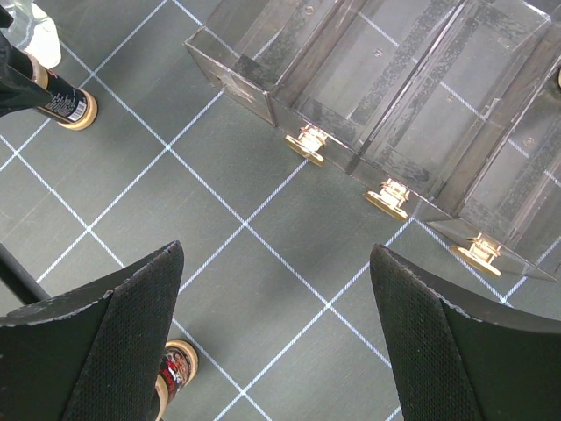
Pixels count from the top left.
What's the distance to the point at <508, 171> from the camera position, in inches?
Estimated at 11.8 inches.
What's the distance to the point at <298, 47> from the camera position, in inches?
Estimated at 12.7 inches.
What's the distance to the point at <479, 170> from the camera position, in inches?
Estimated at 9.7 inches.
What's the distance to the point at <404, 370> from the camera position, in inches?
Estimated at 4.3 inches.
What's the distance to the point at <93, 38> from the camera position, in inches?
Estimated at 13.3 inches.
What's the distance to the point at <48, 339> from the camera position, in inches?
Estimated at 2.5 inches.
